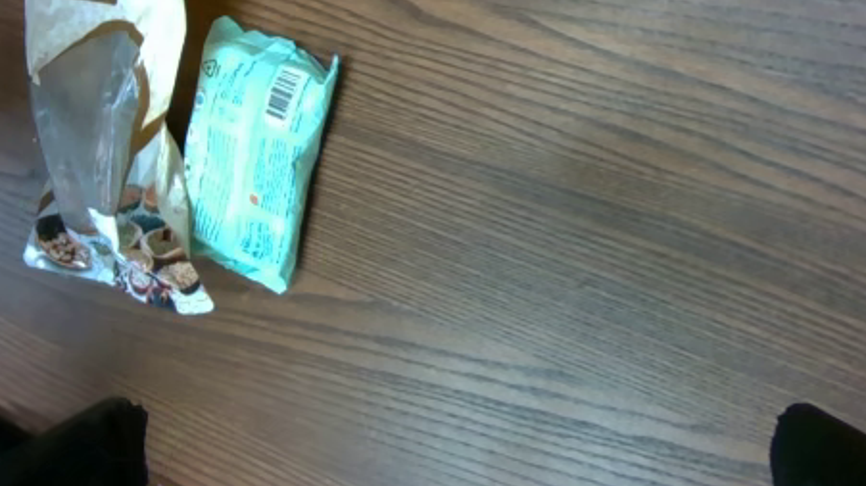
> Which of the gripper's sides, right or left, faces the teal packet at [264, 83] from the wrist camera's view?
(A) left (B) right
(A)
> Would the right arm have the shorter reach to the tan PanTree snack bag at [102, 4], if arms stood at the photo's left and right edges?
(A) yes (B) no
(B)
